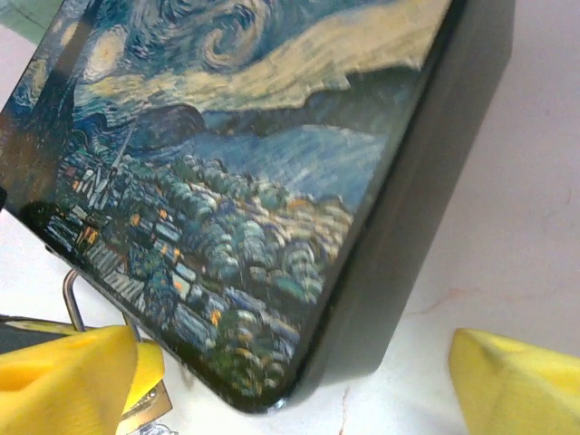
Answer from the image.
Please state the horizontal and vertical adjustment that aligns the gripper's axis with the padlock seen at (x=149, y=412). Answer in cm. 6.5 left, 8.0 down
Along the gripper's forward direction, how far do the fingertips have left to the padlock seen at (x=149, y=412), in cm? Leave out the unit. 3.5
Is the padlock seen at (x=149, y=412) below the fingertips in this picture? yes
